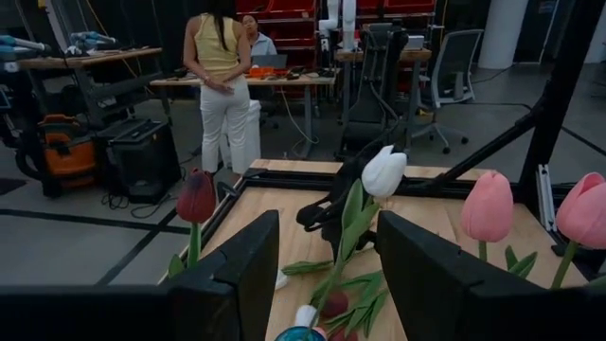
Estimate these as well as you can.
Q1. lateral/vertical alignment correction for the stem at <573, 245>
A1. 17.1 cm right, 6.0 cm down.

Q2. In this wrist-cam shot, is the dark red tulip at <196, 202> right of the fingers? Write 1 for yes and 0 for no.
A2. 0

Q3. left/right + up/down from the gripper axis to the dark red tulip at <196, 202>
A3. 10.0 cm left, 5.3 cm down.

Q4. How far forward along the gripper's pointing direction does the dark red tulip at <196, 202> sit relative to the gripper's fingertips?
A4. 13.1 cm.

